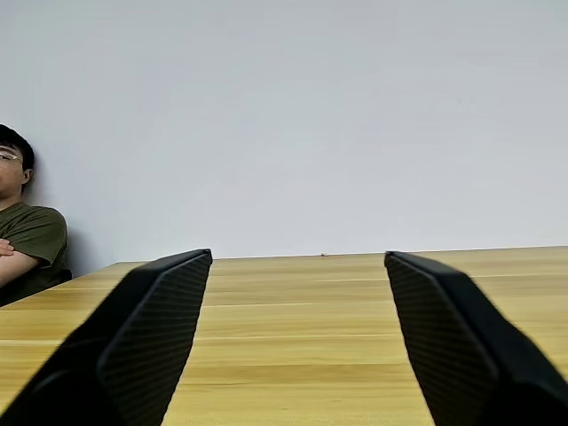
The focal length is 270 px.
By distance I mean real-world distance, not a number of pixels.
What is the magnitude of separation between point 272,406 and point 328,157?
25.56 inches

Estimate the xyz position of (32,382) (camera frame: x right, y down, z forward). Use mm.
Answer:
(-43, 25, 44)

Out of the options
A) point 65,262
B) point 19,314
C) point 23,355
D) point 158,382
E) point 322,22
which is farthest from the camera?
point 65,262

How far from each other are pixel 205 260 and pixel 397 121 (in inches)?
31.44

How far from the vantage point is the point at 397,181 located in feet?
2.585

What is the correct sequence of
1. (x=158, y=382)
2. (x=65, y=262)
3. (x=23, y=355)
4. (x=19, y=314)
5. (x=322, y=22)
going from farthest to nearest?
(x=65, y=262) > (x=322, y=22) > (x=19, y=314) > (x=23, y=355) > (x=158, y=382)

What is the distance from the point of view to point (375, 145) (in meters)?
0.766

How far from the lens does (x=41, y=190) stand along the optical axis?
83.9cm

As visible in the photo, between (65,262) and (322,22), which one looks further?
(65,262)

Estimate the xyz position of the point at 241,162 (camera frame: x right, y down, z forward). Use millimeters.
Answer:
(-137, -201, 792)

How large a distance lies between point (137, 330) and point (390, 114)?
832 millimetres

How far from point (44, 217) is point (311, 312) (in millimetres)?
834

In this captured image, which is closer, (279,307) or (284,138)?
(279,307)

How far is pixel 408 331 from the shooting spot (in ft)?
0.269

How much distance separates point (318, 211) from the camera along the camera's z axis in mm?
820

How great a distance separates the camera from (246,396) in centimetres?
30.1

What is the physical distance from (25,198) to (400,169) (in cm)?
116.6

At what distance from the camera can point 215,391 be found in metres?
0.310

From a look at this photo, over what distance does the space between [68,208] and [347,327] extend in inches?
36.07

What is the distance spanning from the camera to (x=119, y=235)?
0.859 m

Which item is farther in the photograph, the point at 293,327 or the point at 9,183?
the point at 9,183

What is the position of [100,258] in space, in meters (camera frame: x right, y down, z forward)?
(-0.611, 0.091, 0.879)

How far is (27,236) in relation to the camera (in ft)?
2.436
